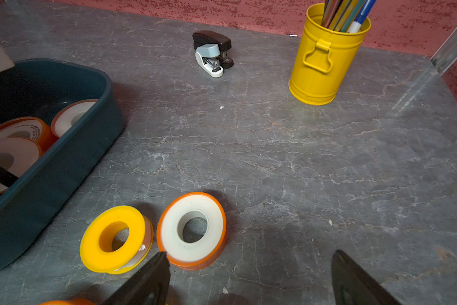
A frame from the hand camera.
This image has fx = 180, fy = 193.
> The orange-sided plastic tape roll at (194,255) less wide than 1.8 inches? Write 1 for yes and 0 for no.
0
